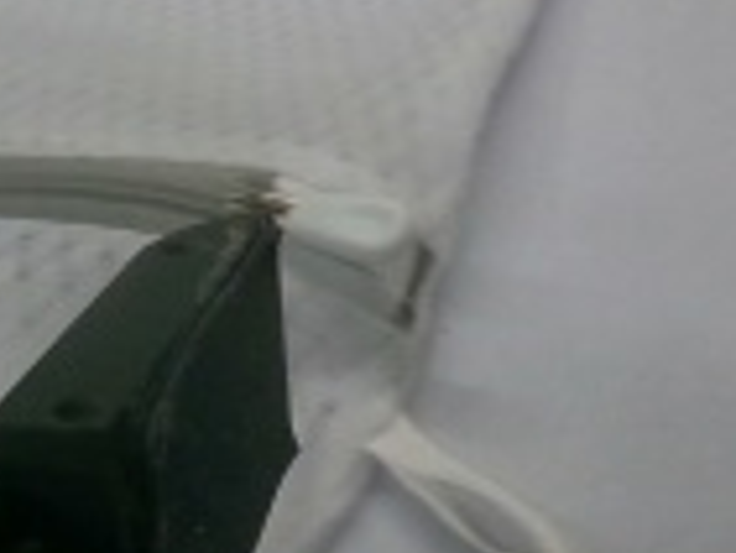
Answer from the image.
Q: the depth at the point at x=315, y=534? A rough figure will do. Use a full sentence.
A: The distance between the camera and the point at x=315, y=534 comes out to 17 centimetres.
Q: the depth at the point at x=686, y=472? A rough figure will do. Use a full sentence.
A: The distance between the camera and the point at x=686, y=472 comes out to 16 centimetres.
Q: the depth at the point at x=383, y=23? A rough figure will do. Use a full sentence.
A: The distance between the camera and the point at x=383, y=23 comes out to 26 centimetres.
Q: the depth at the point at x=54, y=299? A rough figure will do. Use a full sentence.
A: The distance between the camera and the point at x=54, y=299 comes out to 22 centimetres.
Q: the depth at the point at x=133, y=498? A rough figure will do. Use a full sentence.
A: The distance between the camera and the point at x=133, y=498 comes out to 7 centimetres.
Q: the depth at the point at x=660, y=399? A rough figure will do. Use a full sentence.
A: The distance between the camera and the point at x=660, y=399 comes out to 17 centimetres.
